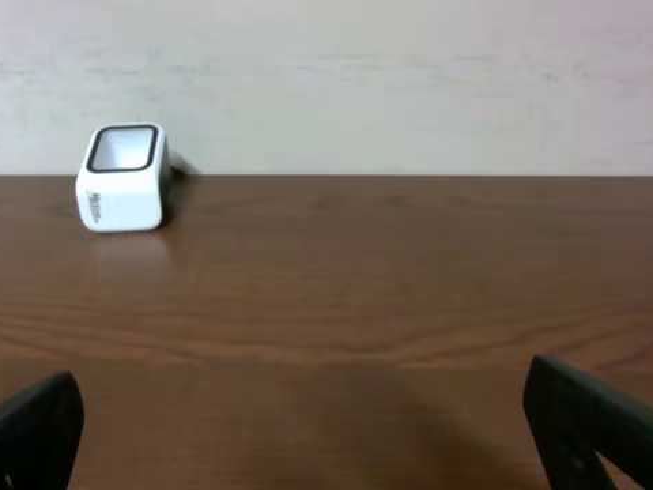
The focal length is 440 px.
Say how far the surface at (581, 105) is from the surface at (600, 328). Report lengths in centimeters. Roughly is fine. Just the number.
33

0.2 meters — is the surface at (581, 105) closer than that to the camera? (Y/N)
N

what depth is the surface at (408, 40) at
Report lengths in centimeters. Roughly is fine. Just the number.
52

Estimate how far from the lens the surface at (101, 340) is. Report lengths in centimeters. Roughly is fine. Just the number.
33

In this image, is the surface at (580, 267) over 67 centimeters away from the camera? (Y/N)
N

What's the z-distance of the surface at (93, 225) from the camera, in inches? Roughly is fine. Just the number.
18

